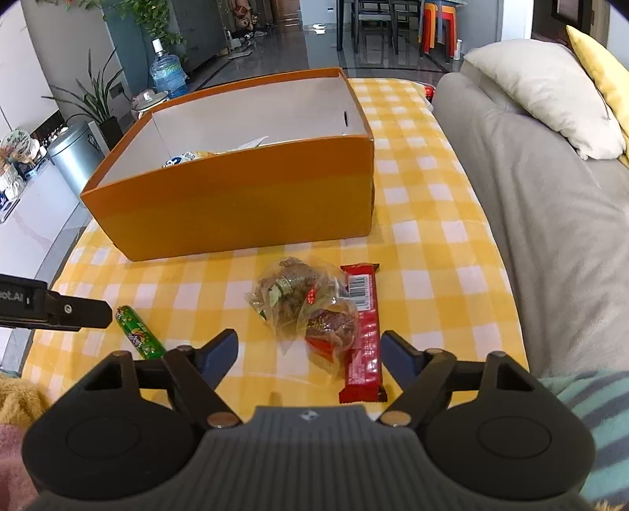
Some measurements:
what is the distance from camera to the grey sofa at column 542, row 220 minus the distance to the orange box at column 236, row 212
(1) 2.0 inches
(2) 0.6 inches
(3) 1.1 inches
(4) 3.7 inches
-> (4)
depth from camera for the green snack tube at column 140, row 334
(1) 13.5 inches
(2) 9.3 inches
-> (2)
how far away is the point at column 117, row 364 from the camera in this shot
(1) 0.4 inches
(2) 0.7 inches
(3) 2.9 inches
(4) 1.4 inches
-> (3)
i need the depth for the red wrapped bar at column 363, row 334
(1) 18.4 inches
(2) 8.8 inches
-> (2)
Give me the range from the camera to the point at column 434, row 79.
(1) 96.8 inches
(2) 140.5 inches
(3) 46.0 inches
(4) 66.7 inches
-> (4)
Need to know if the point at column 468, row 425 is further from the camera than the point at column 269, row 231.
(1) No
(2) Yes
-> (1)
